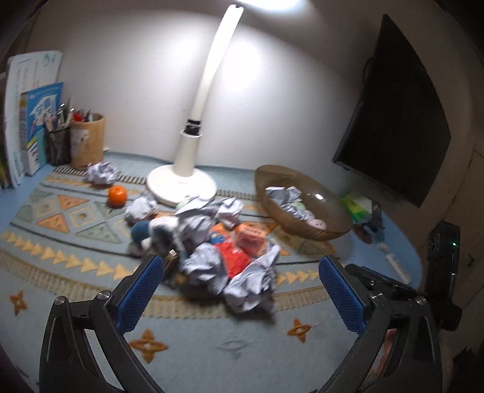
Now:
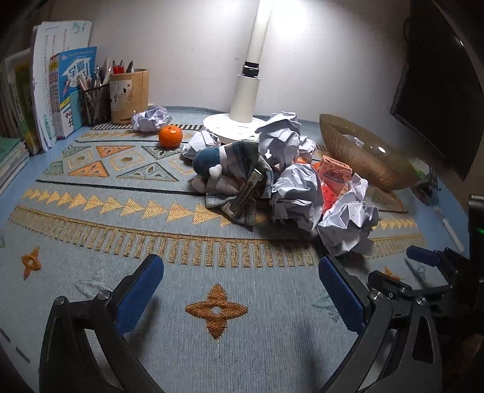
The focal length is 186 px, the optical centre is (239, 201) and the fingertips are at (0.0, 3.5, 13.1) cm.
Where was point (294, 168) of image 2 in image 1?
[202, 248]
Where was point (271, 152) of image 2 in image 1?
[186, 233]
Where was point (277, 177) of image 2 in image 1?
[189, 255]
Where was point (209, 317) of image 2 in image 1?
[143, 349]
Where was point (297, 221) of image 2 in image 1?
[206, 287]
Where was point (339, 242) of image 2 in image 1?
[241, 303]
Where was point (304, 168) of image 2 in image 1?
[209, 250]
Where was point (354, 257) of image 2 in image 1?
[260, 311]
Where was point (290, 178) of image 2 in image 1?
[197, 258]
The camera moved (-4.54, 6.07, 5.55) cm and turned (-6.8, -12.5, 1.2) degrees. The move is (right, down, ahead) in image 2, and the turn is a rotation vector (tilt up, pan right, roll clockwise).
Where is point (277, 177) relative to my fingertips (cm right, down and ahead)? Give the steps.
In image 1: (189, 255)
Lens distortion: too large to triangulate
Depth ≈ 17.6 cm
Right of the camera = (x - centre x) × depth / focal length = (277 - 239) × 17.6 / 186 = 3.6 cm
Down from the camera = (y - centre y) × depth / focal length = (177 - 201) × 17.6 / 186 = -2.3 cm
From the fingertips = (right, down, depth) - fingertips = (3.6, -2.3, 17.6) - (0.0, 3.5, 13.1) = (3.6, -5.8, 4.5) cm
Between the fingers? no
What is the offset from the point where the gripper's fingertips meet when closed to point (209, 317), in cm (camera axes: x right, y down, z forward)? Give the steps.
In image 1: (143, 349)
Lens distortion: too large to triangulate
Depth ≈ 11.3 cm
Right of the camera ≈ -2.2 cm
Down from the camera ≈ 8.3 cm
From the fingertips = (right, down, depth) - fingertips = (-2.2, 8.3, 11.3) - (0.0, 3.5, 13.1) = (-2.2, 4.8, -1.8) cm
Between the fingers? no
